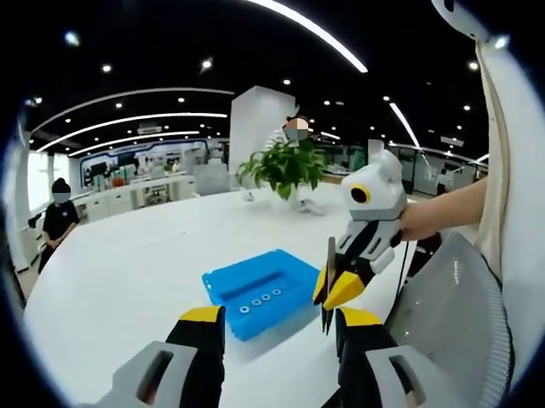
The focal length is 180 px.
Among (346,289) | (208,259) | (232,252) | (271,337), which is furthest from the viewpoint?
(232,252)

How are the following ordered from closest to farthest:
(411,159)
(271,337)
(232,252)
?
(271,337) → (232,252) → (411,159)

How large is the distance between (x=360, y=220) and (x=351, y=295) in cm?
11.0

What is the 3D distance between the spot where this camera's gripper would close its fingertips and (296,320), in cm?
16.4

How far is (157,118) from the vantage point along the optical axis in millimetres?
3565

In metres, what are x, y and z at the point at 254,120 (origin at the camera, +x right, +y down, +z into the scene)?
(-0.514, -1.796, 2.829)

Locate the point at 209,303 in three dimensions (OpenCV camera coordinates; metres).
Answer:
(-0.128, 0.143, 0.270)

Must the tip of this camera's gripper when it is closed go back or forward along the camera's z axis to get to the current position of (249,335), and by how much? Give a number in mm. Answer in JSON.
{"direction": "forward", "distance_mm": 90}

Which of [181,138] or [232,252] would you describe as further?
[181,138]

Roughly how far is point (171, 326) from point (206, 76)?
3815 mm

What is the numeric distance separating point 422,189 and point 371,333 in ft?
18.988

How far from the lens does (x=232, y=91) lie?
10.191ft

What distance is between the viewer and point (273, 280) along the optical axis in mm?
341

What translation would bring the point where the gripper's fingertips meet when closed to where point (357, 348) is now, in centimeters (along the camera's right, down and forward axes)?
(2.8, -0.4, -5.7)

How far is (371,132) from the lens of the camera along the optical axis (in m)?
4.846

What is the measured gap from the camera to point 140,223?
606 mm

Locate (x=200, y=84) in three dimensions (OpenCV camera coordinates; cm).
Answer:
(-167.8, -277.5, 258.9)

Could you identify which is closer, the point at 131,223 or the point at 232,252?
the point at 232,252

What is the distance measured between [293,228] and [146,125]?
554.3cm

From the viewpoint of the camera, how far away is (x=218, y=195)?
3.750 feet

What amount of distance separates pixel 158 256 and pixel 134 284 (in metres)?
0.128

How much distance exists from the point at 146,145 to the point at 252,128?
3.424 m

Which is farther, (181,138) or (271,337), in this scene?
(181,138)

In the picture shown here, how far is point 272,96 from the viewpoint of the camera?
2.866m

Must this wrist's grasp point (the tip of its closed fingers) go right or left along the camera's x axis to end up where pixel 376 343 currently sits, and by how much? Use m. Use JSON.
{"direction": "right", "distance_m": 0.038}

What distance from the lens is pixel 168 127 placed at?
3.859 metres

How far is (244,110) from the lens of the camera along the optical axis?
2.987 meters
